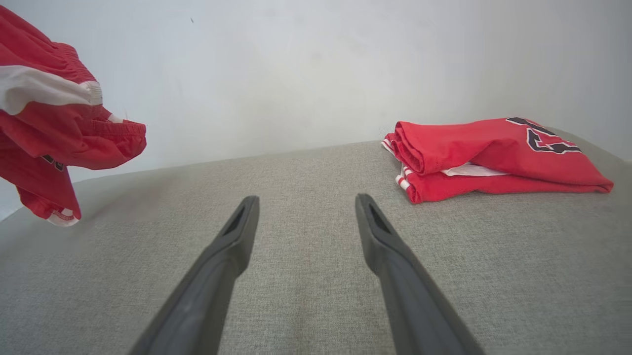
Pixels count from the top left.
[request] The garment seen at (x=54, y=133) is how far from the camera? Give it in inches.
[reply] 8.2 in, roughly.
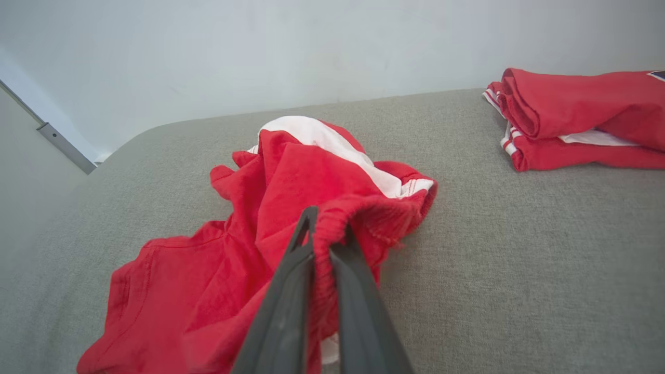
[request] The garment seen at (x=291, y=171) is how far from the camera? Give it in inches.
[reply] 8.3 in, roughly.
